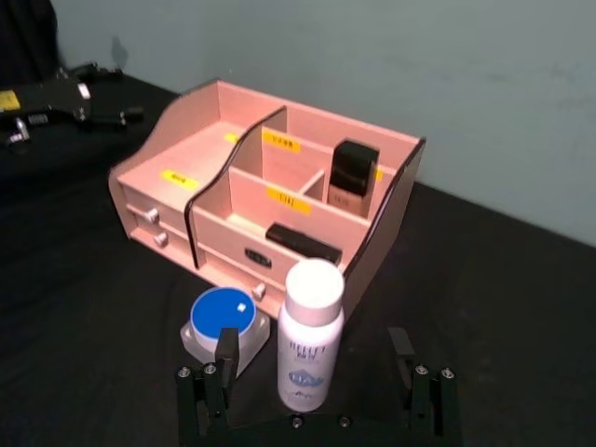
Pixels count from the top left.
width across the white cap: 0.033 metres
